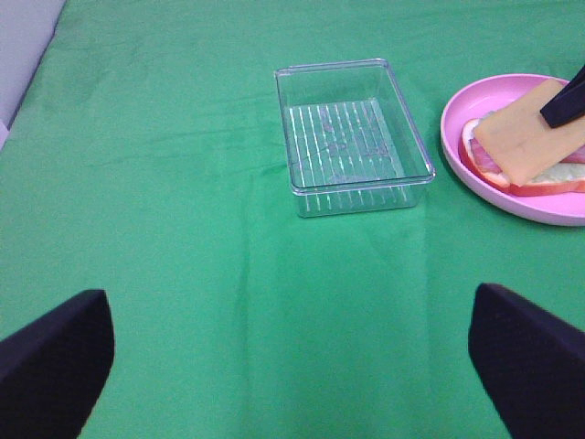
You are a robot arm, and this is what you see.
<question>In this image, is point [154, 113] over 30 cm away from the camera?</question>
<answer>yep</answer>
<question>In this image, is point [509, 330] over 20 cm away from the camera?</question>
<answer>nope</answer>
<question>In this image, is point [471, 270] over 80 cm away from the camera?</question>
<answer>nope</answer>
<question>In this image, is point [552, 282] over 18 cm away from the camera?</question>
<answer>yep</answer>
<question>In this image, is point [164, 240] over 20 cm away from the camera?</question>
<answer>yep</answer>
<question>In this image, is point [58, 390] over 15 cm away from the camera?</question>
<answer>nope</answer>
